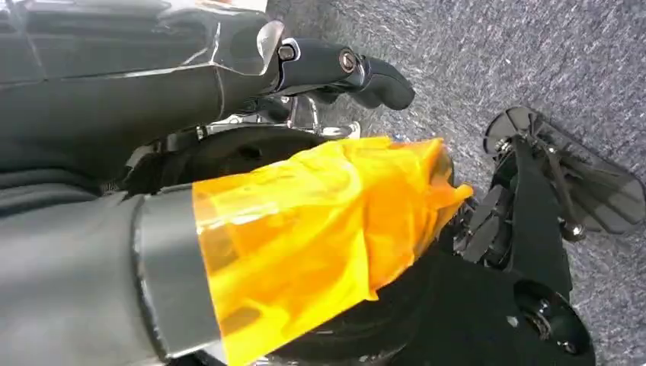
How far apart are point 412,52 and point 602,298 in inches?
21.28

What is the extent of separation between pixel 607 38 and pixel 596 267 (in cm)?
33.9

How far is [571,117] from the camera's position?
1.624 feet

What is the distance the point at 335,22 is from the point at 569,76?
0.515 m

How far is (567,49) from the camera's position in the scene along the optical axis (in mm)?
481

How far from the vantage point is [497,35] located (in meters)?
0.543

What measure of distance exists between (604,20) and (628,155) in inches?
7.52

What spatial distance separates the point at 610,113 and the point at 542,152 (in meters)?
0.098

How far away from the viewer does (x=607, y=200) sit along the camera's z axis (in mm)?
480

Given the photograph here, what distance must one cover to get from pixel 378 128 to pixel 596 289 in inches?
19.79

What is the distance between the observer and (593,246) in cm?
50.8

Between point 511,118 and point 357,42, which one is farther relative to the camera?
point 357,42

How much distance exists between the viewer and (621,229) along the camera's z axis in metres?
0.479

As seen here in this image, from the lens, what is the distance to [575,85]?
19.04 inches

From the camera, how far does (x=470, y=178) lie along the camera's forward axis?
63.0 cm

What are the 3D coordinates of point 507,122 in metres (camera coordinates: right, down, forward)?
(0.297, -0.111, 0.549)

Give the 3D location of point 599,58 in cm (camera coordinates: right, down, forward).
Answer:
(37.8, -18.4, 45.9)

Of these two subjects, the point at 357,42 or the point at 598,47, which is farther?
the point at 357,42

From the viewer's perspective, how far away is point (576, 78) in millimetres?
481

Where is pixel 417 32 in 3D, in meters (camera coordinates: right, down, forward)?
(0.170, -0.306, 0.641)
